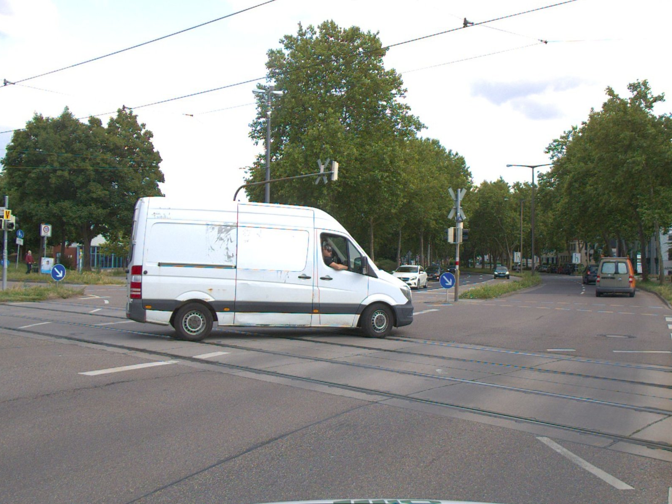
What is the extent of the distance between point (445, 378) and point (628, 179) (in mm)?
38683

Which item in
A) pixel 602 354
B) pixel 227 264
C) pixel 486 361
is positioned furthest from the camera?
pixel 227 264

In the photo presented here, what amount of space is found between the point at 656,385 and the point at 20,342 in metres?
10.0

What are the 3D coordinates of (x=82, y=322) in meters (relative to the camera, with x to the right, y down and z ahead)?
(-5.87, 1.56, 15.83)

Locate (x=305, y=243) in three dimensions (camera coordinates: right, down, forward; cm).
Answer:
(-60, -15, 1330)

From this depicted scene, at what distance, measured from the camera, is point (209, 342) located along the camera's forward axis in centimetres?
1244

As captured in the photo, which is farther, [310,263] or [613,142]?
[613,142]

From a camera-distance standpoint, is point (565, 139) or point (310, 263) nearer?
point (310, 263)

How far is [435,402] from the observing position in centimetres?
746

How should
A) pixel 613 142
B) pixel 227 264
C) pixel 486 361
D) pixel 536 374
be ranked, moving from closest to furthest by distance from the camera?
pixel 536 374 → pixel 486 361 → pixel 227 264 → pixel 613 142

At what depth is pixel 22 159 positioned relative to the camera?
182 feet

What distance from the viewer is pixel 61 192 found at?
53317mm

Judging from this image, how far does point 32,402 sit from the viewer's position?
22.6ft

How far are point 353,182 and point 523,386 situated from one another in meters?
38.2

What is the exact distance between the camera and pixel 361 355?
11.0 meters

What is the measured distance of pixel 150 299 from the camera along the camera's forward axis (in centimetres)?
1241

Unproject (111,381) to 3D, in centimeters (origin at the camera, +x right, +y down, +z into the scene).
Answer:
(-266, 146, 810)

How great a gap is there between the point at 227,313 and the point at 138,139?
159 feet

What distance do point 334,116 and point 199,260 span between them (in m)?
36.0

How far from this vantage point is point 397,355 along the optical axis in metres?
11.0

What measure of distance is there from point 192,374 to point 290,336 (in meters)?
4.91

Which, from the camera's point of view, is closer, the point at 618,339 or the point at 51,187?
the point at 618,339

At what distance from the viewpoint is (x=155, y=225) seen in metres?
12.5
